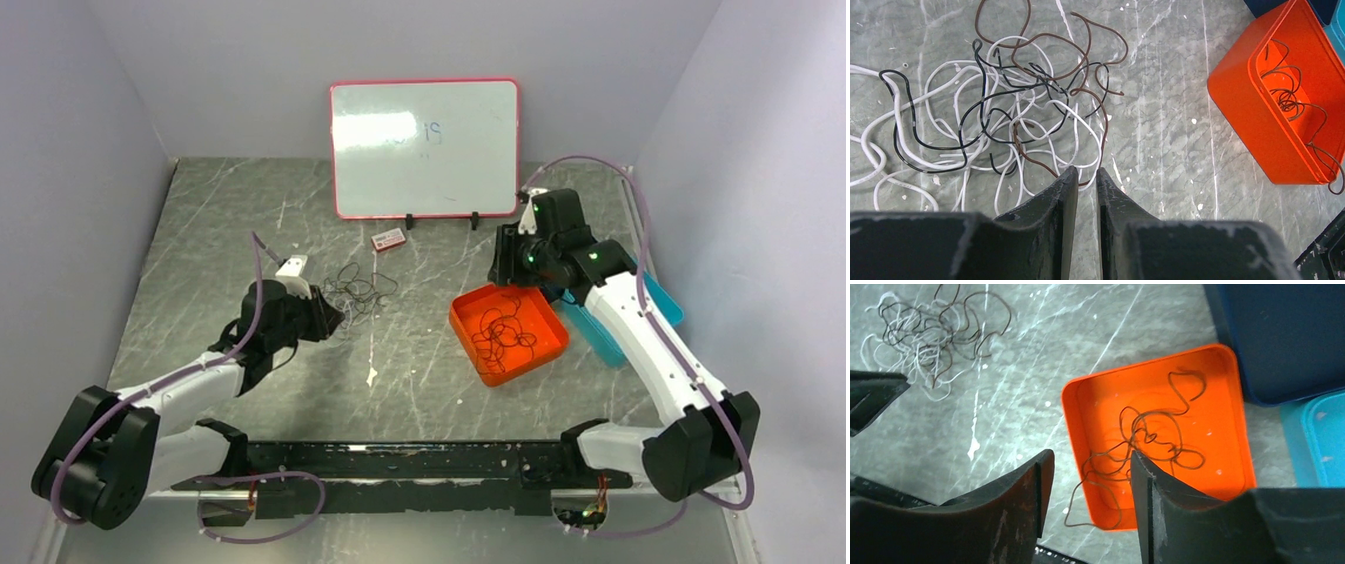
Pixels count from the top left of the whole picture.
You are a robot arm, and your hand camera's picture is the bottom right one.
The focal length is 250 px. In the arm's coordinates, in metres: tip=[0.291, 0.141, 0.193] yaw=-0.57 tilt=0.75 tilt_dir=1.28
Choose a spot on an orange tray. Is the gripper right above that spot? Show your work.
Orange tray: at (1218, 430)
Spot straight below the gripper: (1134, 416)
Error right in the picture ≈ 0.100 m
Error up in the picture ≈ -0.013 m
Picture right, in the arm's axes = (cos(yaw), sin(yaw)) = (cos(-0.57), sin(-0.57)) = (0.842, -0.540)
Picture up, in the arm's axes = (-sin(yaw), cos(yaw)) = (0.540, 0.842)
Move = error right × picture right + error up × picture up = 0.100 × (0.842, -0.540) + (-0.013) × (0.540, 0.842) = (0.077, -0.065) m
Goal = tip + move = (0.291, 0.141) + (0.077, -0.065) = (0.368, 0.076) m
Length of the move = √(0.077² + (-0.065)²) = 0.101 m
Lined up (within 0.02 m)? 0.101 ≥ 0.02, so no
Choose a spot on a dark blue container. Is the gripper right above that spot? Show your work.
Dark blue container: at (1282, 337)
Spot straight below the gripper: (1134, 416)
Error right in the picture ≈ 0.158 m
Error up in the picture ≈ 0.092 m
Picture right, in the arm's axes = (cos(yaw), sin(yaw)) = (cos(-0.57), sin(-0.57)) = (0.842, -0.540)
Picture up, in the arm's axes = (-sin(yaw), cos(yaw)) = (0.540, 0.842)
Move = error right × picture right + error up × picture up = 0.158 × (0.842, -0.540) + 0.092 × (0.540, 0.842) = (0.183, -0.008) m
Goal = tip + move = (0.291, 0.141) + (0.183, -0.008) = (0.474, 0.133) m
Length of the move = √(0.183² + (-0.008)²) = 0.183 m
Lined up (within 0.02 m)? 0.183 ≥ 0.02, so no
